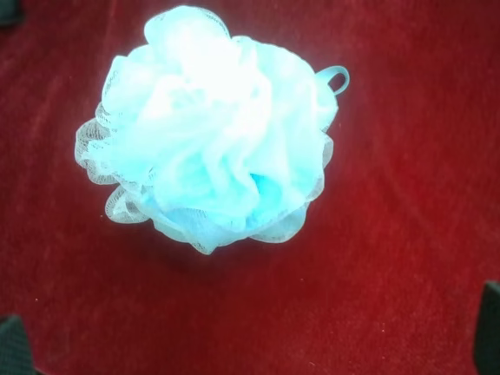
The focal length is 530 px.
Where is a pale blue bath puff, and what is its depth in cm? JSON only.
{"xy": [213, 130], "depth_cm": 26.8}
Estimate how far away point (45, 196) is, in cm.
37.8
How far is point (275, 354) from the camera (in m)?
0.33
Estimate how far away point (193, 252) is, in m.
0.35
